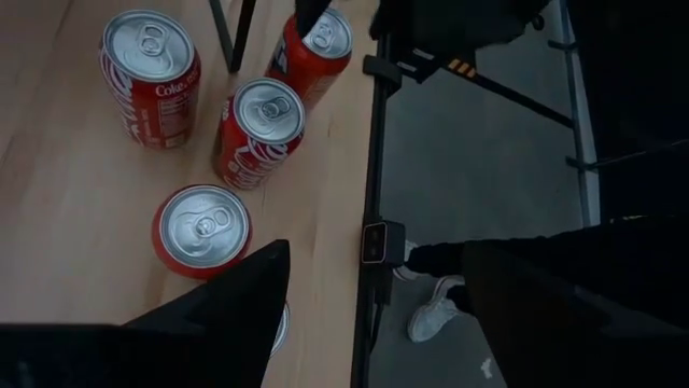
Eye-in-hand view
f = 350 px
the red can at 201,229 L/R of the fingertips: Left
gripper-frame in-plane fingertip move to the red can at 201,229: Left 10.4 centimetres, down 4.0 centimetres
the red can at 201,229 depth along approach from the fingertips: 10.7 centimetres
